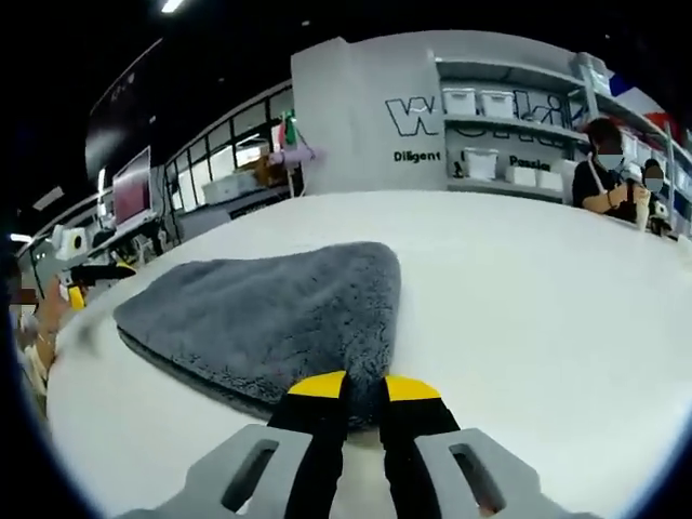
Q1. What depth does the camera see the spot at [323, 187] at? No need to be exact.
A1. Roughly 2.7 meters from the viewpoint.

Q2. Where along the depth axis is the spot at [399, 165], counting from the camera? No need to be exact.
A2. Somewhere near 2.4 meters.

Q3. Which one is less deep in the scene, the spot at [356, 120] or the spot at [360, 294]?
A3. the spot at [360, 294]

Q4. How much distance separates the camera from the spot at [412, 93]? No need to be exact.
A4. 1.9 meters, roughly.

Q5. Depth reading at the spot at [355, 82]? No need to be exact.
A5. 2.0 meters from the camera.

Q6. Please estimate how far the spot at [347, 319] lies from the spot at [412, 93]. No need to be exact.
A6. It's about 2.7 meters.

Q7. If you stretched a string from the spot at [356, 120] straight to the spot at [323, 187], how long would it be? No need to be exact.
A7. Roughly 0.9 meters.

